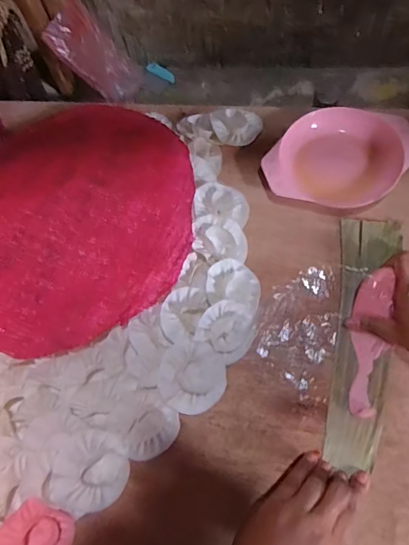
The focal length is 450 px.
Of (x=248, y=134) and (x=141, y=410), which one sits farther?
(x=248, y=134)

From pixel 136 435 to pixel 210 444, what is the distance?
76mm

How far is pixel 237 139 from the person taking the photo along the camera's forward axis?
60.0cm

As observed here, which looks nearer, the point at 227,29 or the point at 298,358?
the point at 298,358

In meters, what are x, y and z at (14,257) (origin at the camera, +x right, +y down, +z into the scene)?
(-0.227, -0.019, 0.516)

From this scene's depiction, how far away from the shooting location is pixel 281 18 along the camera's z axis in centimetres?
68.9

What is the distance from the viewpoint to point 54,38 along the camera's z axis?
0.625 meters

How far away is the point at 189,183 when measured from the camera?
540mm

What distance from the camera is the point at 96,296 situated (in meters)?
0.489

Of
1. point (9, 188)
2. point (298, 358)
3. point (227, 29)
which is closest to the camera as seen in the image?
point (298, 358)

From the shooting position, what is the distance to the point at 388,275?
0.494m

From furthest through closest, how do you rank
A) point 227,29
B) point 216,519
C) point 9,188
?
1. point 227,29
2. point 9,188
3. point 216,519

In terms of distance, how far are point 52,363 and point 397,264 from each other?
0.382 meters

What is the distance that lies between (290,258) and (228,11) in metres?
0.425

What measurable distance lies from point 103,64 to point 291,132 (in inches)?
13.23

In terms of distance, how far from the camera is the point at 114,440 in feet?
1.505

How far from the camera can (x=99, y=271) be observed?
50.5 cm

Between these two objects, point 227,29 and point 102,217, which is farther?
point 227,29

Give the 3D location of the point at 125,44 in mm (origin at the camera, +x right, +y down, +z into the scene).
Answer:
(-139, -402, 753)

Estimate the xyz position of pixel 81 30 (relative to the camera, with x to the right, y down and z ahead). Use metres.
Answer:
(-0.187, -0.366, 0.642)

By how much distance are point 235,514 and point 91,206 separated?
36.4 cm

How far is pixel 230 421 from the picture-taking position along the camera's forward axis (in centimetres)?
47.4

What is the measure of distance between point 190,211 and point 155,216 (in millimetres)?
44
